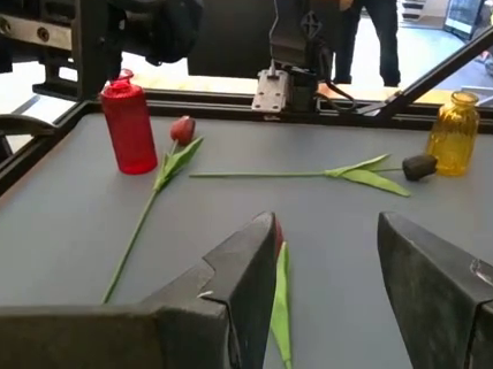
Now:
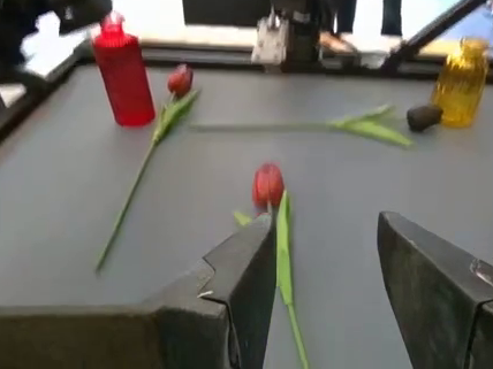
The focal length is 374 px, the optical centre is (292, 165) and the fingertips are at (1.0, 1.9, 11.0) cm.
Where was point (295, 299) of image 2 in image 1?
[293, 354]
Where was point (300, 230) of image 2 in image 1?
[298, 283]
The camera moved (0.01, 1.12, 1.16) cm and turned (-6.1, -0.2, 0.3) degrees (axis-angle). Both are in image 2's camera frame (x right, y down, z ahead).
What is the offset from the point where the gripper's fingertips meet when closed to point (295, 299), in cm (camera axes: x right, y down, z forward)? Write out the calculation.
Match in image 1: (293, 354)
Lens distortion: small
Without the rotation = (293, 354) rotated by (6.1, 0.2, -0.3) degrees = (295, 306)
Disparity in y = 306 - 299 = 7 px, too small to triangulate
Estimated depth ≈ 30.7 cm
Right of the camera = (x - centre x) * depth / focal length = (295 - 292) * 30.7 / 374 = 0.2 cm
Down from the camera = (y - centre y) * depth / focal length = (299 - 165) * 30.7 / 374 = 11.0 cm
From the fingertips = (right, down, depth) - fingertips = (0.2, 11.0, 30.7) - (1.0, 1.9, 11.0) = (-0.8, 9.1, 19.7) cm
If I closed now, would that point be between the fingertips? no
